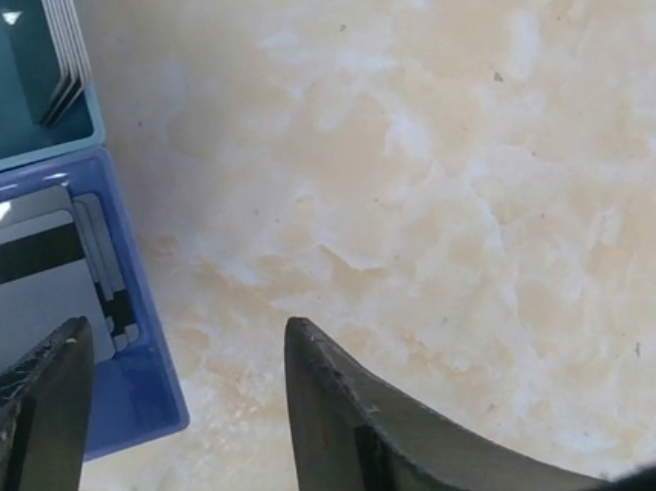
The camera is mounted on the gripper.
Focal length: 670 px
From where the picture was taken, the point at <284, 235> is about 243 mm away.
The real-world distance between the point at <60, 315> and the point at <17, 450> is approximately 144 mm.
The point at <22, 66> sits 202 mm from the camera.
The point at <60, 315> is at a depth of 213 mm.
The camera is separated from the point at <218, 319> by 238 mm.
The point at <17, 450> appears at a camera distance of 78 mm.
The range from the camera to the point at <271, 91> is 235 mm.
